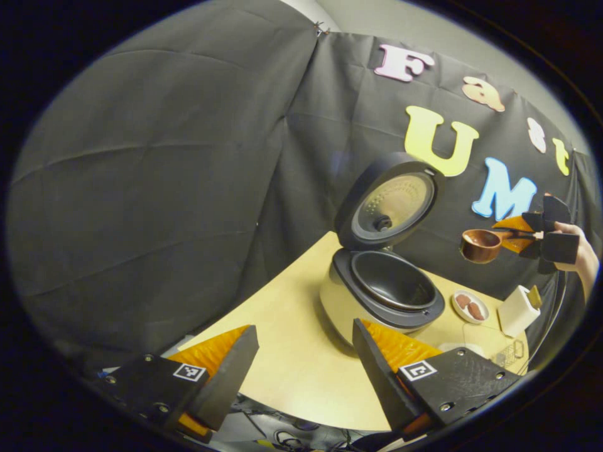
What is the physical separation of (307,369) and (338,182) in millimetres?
927

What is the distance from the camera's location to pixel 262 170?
0.953 m

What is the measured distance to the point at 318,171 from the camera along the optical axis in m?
1.007

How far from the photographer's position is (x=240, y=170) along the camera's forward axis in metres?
0.846

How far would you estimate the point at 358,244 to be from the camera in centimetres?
49.3

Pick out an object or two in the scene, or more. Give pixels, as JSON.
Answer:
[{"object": "open rice cooker", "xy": [382, 295]}, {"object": "wooden spoon", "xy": [480, 245]}]

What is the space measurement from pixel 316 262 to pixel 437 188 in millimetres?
529

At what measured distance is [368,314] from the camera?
323 millimetres

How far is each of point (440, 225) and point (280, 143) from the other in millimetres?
946

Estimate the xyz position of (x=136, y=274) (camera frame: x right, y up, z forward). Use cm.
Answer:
(-64.5, -20.9, 56.1)

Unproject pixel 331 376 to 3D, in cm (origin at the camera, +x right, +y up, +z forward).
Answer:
(6.3, -36.4, 30.6)

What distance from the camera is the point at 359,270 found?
1.636 ft

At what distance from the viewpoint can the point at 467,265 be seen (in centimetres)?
78.8

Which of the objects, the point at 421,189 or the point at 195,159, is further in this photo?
the point at 195,159

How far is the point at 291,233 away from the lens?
3.839ft

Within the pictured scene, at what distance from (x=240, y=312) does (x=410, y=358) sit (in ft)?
1.501

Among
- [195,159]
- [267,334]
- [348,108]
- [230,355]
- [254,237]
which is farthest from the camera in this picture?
[254,237]

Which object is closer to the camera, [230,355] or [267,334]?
[230,355]
